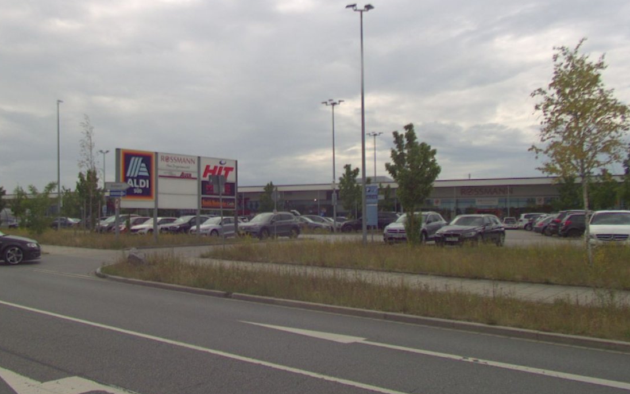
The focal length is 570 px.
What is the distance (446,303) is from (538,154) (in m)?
6.50

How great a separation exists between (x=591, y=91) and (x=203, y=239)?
18.9 meters

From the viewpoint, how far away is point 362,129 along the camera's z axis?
26013 mm

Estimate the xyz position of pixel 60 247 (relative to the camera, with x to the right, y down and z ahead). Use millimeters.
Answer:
(-12476, 2437, 26596)

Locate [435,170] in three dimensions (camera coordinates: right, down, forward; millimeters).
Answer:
(4545, -983, 23374)

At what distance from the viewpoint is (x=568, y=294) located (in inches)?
472

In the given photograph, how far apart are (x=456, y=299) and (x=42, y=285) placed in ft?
28.9

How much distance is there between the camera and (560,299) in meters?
11.1

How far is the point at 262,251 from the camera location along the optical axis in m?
19.5

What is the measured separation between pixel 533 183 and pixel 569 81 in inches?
2565

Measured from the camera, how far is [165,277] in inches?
500

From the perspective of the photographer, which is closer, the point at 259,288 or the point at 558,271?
the point at 259,288

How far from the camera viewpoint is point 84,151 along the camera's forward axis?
29.1 metres

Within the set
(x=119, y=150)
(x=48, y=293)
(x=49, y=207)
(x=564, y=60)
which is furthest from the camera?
(x=49, y=207)

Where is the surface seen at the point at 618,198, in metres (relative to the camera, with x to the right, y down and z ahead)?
(23.60, 0.15, 49.88)

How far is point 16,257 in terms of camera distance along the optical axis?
1728 cm

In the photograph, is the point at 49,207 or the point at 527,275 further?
the point at 49,207

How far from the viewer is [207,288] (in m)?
11.9

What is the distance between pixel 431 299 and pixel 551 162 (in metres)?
6.73

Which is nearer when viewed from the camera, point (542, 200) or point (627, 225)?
point (627, 225)

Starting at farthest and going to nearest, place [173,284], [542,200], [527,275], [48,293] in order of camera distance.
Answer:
1. [542,200]
2. [527,275]
3. [173,284]
4. [48,293]

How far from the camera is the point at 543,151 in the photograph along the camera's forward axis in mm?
14650

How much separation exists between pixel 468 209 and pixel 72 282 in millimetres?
74471
